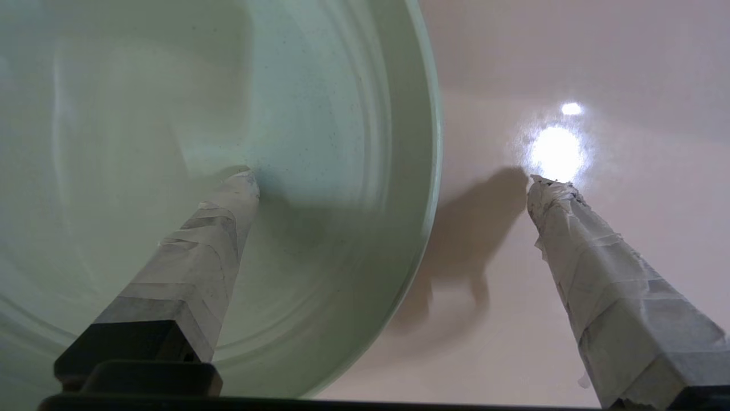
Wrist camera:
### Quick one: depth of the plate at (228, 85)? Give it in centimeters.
17.2 centimeters.

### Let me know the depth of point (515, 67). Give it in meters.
0.194 meters.

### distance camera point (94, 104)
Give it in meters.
0.183 meters.

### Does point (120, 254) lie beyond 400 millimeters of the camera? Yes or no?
No.

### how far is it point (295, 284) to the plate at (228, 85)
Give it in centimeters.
10.2 centimeters.

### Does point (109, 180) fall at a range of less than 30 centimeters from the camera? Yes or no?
Yes.

